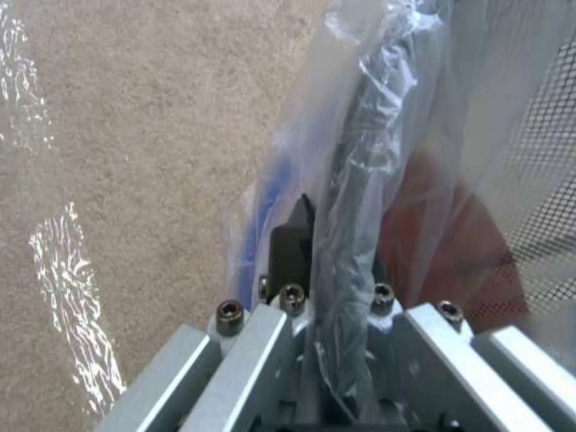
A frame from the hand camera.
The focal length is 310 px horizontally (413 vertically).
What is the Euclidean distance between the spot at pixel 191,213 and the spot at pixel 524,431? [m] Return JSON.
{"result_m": 0.331}
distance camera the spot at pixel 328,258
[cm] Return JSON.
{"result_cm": 9.3}
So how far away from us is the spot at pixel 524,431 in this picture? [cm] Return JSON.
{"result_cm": 5.5}
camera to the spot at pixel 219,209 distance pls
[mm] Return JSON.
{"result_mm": 361}
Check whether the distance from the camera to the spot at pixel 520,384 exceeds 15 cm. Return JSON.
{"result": false}
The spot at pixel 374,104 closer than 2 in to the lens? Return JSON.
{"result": false}
